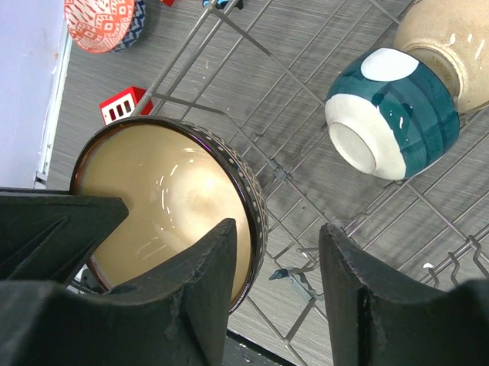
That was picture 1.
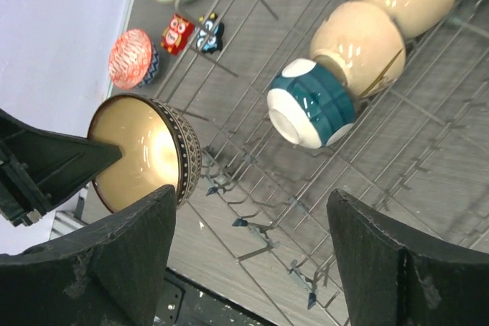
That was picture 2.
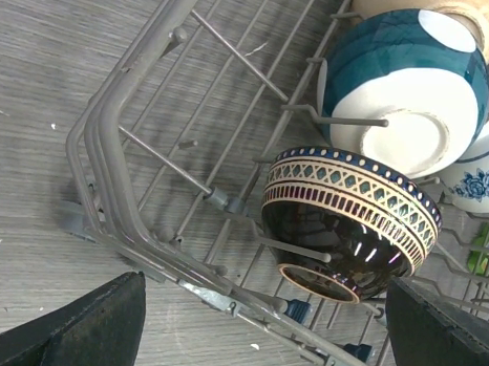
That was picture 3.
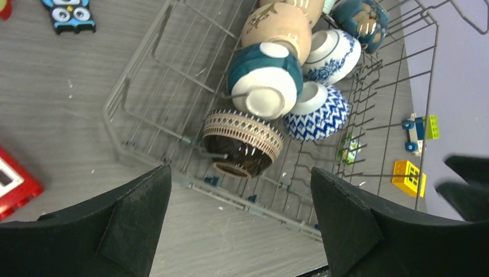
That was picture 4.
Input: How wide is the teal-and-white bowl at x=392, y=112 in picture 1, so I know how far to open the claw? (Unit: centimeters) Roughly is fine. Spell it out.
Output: Ten centimetres
